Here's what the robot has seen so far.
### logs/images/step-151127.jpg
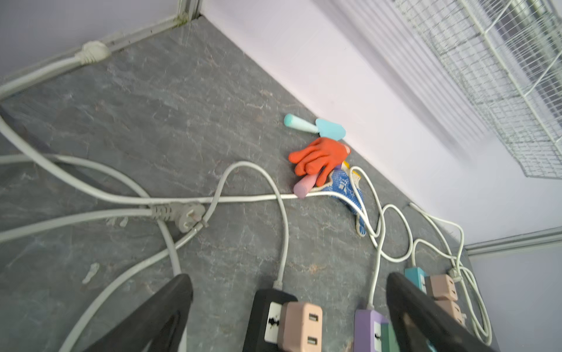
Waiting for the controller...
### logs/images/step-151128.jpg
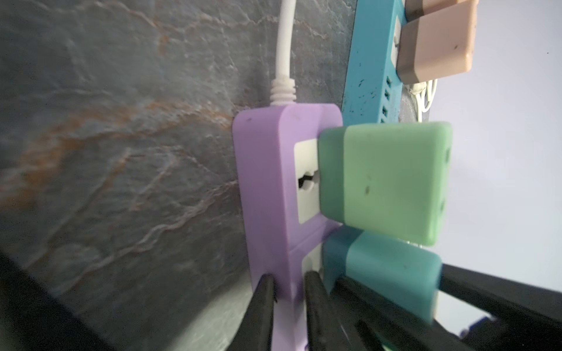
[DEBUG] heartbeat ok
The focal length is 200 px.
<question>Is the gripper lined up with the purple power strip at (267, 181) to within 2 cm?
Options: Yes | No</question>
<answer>No</answer>
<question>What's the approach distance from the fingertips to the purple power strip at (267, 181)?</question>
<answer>1.1 cm</answer>
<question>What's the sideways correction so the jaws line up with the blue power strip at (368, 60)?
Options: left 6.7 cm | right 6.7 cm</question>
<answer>right 6.7 cm</answer>
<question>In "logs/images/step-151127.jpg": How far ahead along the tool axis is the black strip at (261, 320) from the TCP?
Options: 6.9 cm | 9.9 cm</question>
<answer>6.9 cm</answer>
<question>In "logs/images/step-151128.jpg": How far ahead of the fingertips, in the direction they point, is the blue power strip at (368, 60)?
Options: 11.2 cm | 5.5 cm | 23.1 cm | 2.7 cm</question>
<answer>11.2 cm</answer>
